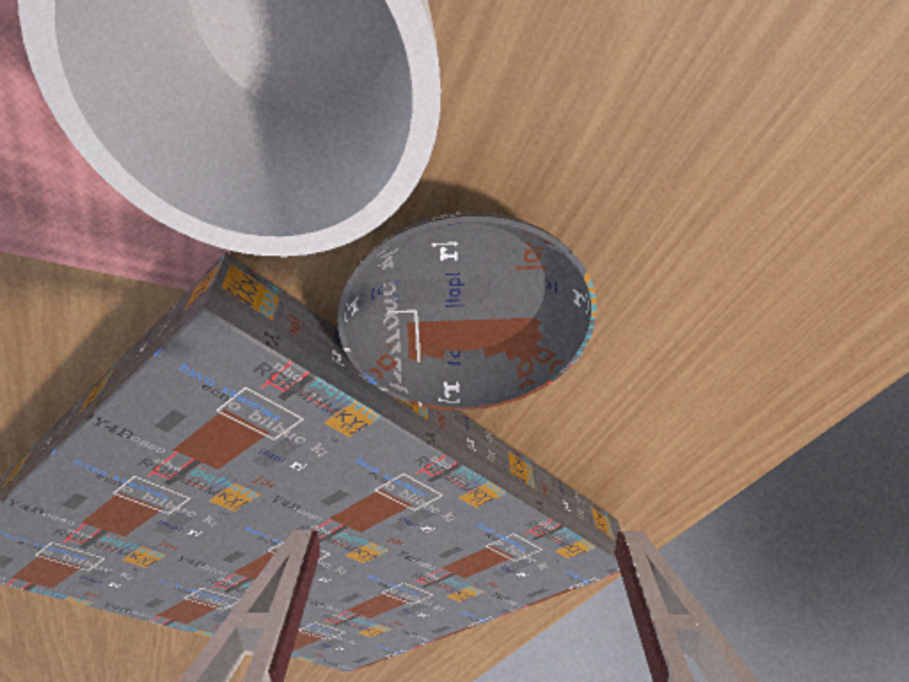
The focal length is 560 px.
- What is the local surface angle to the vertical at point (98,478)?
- 90 degrees
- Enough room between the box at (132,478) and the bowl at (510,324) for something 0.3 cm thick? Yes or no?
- yes
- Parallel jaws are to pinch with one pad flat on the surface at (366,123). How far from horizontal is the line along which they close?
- 7 degrees
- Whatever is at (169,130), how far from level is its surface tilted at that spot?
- 87 degrees
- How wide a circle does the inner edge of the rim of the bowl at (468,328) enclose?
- 7.9 cm
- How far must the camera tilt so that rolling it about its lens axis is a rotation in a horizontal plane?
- 44 degrees
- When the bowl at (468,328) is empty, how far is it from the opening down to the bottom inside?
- 1.8 cm
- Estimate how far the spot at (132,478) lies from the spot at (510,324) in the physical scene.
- 15.6 cm
